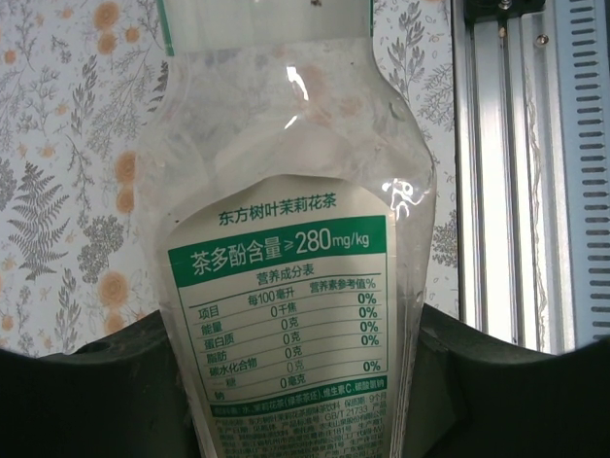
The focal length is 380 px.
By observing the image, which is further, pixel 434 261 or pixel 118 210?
pixel 118 210

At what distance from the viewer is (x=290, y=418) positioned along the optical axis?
7.9 cm

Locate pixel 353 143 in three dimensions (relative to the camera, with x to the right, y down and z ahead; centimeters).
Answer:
(0.8, -1.5, 6.7)

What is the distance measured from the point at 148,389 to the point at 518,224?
35.9 cm

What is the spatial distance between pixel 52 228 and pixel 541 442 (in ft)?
1.817

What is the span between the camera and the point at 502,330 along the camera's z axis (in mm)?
341

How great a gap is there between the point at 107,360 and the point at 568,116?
41.6 centimetres

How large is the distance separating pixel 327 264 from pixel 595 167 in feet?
1.223

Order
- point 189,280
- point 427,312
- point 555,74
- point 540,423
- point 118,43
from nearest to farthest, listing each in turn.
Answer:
point 540,423, point 189,280, point 427,312, point 555,74, point 118,43

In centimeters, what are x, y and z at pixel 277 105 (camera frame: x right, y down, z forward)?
(-0.5, -2.0, 6.3)

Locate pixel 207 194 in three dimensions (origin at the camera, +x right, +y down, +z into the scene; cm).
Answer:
(-1.6, -0.6, 6.3)

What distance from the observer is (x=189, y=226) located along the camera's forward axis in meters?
0.063

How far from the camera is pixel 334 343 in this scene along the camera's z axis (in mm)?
76

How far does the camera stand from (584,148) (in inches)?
13.46

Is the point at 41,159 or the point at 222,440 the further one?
the point at 41,159

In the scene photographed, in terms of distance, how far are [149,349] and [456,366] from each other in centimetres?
5.6

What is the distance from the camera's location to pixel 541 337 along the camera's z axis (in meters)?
0.332

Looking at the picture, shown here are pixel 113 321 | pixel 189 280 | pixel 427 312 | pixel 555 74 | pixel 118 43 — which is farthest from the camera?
pixel 118 43

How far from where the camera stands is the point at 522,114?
358 mm

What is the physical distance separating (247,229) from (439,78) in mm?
378

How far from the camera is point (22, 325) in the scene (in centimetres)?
46.8

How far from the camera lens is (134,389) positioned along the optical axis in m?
0.064

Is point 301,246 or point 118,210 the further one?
point 118,210
